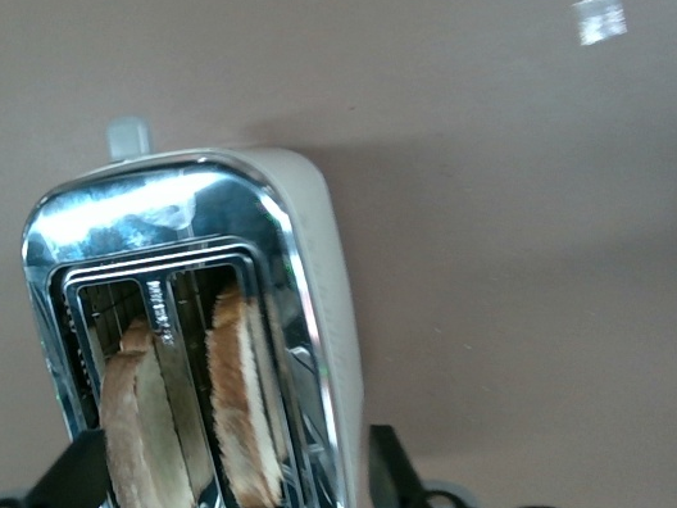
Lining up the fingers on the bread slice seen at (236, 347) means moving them 0.5 centimetres to the left and 1.5 centimetres up.
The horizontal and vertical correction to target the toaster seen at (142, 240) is 5.1 centimetres to the left and 6.3 centimetres up.
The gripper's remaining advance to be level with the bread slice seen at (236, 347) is 6.5 centimetres.
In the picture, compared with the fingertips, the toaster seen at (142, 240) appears higher.
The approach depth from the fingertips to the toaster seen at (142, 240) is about 8.1 centimetres.
